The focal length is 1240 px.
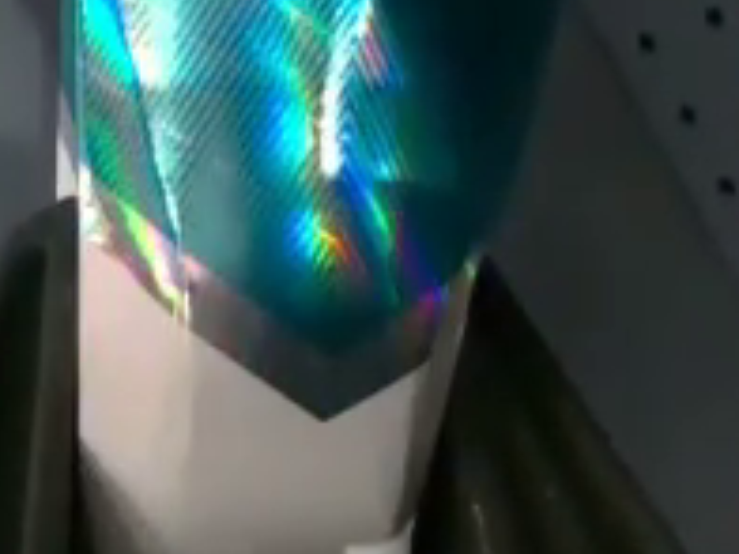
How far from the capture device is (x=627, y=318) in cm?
37.3

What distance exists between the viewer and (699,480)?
38.4 cm

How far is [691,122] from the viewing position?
1.225 feet

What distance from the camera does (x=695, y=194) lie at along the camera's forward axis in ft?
1.26

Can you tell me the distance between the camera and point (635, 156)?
1.237 ft

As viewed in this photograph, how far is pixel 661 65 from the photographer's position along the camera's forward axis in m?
0.37

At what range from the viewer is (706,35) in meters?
0.36
